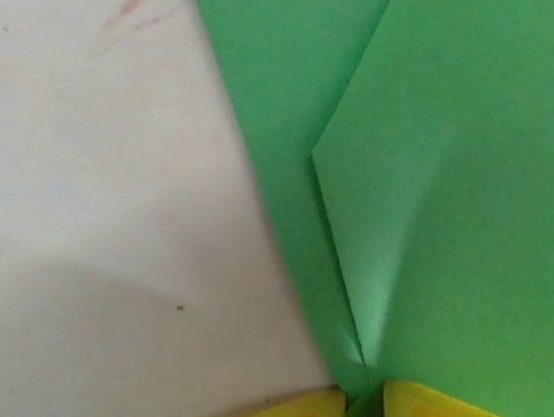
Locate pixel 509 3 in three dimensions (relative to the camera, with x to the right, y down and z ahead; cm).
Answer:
(2.8, -2.5, 7.2)

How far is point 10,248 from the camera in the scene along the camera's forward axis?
0.247 ft

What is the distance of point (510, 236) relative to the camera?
0.273 feet

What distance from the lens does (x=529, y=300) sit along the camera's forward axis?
8.7 cm

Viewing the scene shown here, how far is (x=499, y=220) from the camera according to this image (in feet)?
0.27

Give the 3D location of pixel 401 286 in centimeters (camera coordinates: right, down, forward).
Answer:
(1.7, 1.1, 8.3)

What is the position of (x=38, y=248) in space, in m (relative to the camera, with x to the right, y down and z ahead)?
(-0.027, 0.005, 0.076)

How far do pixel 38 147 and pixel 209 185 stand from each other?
0.063 feet

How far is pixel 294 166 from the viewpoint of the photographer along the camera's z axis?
2.97 inches

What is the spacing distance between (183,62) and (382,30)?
23 millimetres

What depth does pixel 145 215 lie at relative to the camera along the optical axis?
0.08 meters

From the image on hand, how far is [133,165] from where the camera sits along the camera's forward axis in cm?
7.4

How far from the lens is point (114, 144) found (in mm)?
73

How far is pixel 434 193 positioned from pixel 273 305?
2.6 cm

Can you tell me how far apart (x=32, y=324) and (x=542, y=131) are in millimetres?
69

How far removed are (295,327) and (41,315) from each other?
0.103ft

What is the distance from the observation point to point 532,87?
76mm
